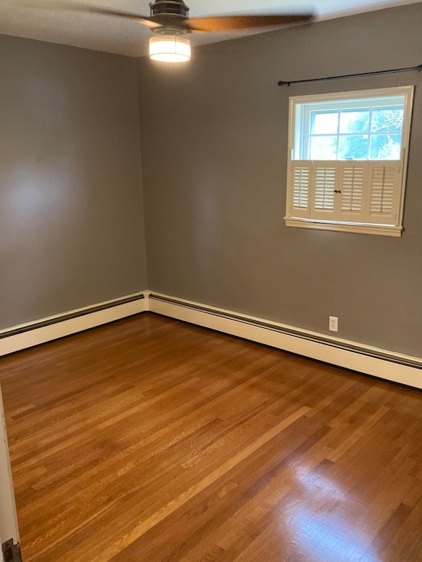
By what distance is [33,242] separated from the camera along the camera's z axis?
396 centimetres

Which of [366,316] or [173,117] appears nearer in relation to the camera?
[366,316]

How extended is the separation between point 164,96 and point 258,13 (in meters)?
1.49

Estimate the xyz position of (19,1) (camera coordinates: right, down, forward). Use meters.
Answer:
(-1.12, -1.64, 2.78)

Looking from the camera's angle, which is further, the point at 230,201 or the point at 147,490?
the point at 230,201

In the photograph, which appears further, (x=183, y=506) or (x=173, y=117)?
(x=173, y=117)

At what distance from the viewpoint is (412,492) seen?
2.27m

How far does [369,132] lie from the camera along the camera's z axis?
10.5 feet

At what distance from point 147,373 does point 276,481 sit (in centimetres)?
148

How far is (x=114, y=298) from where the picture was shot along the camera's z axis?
4703 mm

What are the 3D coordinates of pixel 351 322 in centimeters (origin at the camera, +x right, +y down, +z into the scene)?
(104, 31, 350)

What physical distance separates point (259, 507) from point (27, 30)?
349cm

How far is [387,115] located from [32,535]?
3.13m

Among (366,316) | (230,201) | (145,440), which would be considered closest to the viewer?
(145,440)

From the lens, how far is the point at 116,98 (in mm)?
4368

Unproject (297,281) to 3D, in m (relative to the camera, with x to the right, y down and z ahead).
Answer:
(0.68, 0.01, 3.75)

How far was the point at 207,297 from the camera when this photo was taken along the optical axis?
444 centimetres

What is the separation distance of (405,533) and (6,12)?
11.9 ft

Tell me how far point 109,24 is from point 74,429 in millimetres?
2699

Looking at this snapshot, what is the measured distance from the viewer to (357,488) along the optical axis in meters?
2.31

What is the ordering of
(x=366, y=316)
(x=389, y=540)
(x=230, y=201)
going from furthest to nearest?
(x=230, y=201) → (x=366, y=316) → (x=389, y=540)

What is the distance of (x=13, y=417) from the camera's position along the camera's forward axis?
9.79 ft

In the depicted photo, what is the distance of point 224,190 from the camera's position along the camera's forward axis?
406cm
